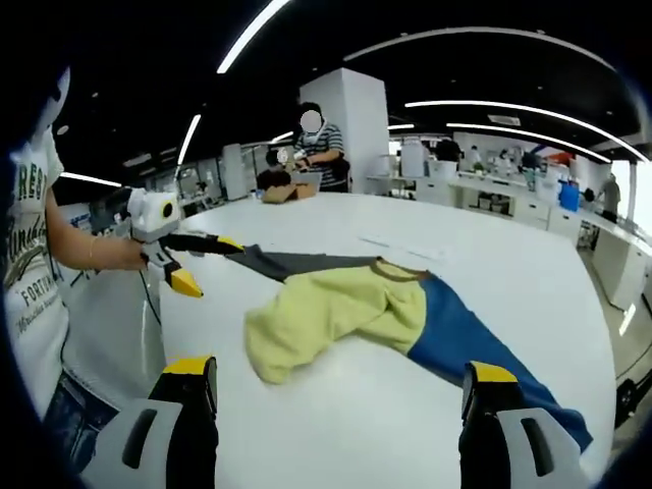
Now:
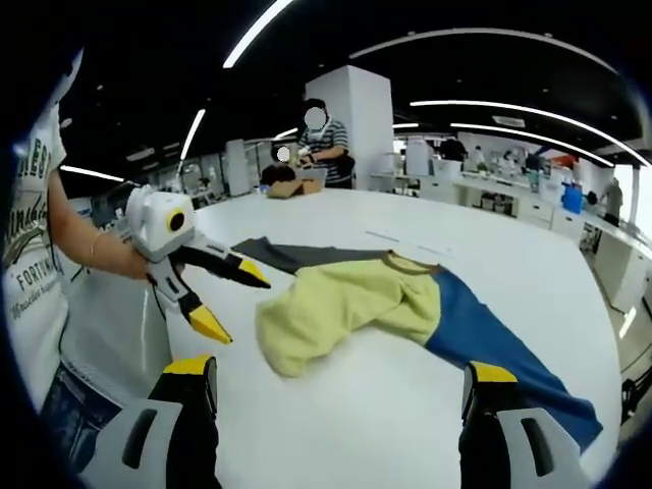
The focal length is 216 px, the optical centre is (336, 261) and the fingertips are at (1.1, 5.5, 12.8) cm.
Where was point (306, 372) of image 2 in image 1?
[290, 380]
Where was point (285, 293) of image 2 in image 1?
[271, 303]
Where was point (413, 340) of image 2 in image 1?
[395, 350]
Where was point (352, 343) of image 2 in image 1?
[336, 352]
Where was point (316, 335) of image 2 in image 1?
[298, 345]
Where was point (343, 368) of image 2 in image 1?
[328, 375]
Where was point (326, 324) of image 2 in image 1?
[309, 334]
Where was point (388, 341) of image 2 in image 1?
[371, 350]
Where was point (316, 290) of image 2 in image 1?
[302, 299]
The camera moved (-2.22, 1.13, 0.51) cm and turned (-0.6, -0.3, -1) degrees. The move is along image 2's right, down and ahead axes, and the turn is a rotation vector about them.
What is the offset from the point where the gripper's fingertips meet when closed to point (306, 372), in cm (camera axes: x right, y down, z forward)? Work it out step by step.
In image 1: (290, 380)
Lens distortion: too large to triangulate
Estimated depth ~ 22.2 cm
Right of the camera ~ -3.4 cm
Down from the camera ~ 12.7 cm
Offset = (right, down, depth) - fingertips = (-3.4, 12.7, 22.2) - (1.1, 5.5, 12.8) = (-4.5, 7.2, 9.4) cm
Is that point where the fingertips would close? no
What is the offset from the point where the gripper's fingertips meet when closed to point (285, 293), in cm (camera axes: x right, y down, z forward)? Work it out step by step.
In image 1: (271, 303)
Lens distortion: too large to triangulate
Estimated depth ~ 29.2 cm
Right of the camera ~ -7.0 cm
Down from the camera ~ 4.5 cm
Offset = (right, down, depth) - fingertips = (-7.0, 4.5, 29.2) - (1.1, 5.5, 12.8) = (-8.1, -1.0, 16.4) cm
Is that point where the fingertips would close? no
